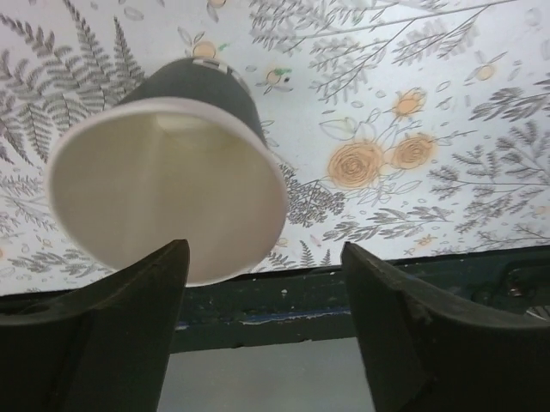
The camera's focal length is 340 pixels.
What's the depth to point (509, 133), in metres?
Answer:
About 0.235m.
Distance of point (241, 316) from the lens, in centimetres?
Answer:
It's 36.5cm away.
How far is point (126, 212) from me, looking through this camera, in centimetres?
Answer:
Somewhere near 16.0cm.
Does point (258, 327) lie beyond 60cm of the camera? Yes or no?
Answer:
No.
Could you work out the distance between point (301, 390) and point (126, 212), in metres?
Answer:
The distance is about 0.439m.
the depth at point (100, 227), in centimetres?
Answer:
That's 14.4cm.
